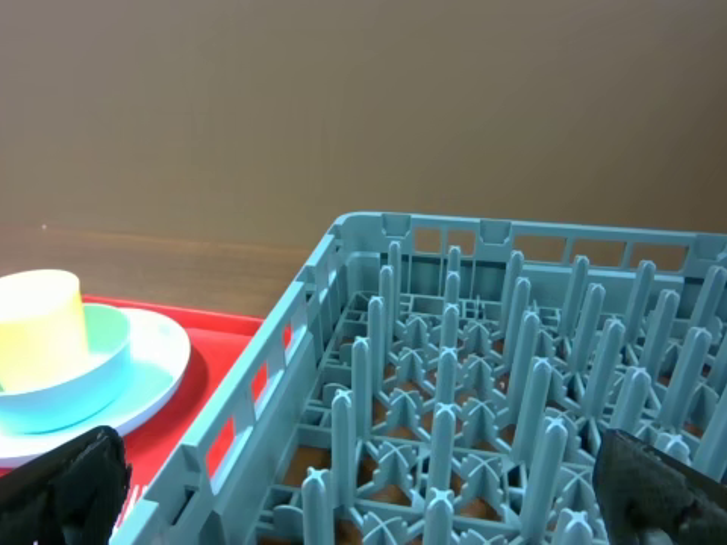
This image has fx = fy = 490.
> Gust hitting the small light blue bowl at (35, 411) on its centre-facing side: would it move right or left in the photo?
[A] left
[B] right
[A]
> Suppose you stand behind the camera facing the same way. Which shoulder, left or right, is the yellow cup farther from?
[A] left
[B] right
[B]
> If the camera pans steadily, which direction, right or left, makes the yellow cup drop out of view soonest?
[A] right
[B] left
[A]
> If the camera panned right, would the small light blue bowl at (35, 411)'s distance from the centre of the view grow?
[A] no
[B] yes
[B]
